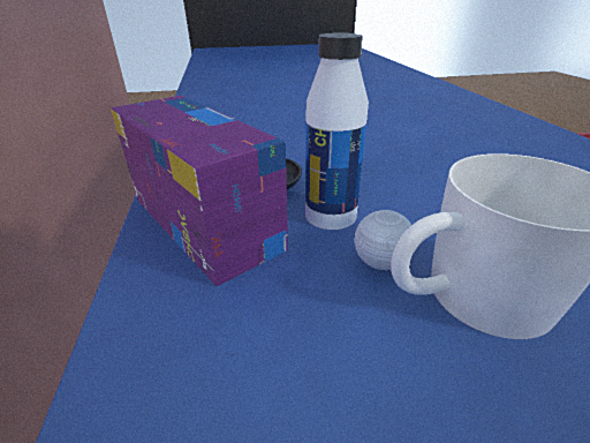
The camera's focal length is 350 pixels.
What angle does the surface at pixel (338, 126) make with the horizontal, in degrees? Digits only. 90
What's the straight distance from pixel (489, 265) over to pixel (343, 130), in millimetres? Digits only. 130
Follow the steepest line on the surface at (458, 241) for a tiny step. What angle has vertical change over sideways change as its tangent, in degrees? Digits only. 87
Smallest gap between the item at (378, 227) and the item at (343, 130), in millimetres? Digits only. 30
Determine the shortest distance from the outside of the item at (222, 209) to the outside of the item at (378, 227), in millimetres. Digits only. 50
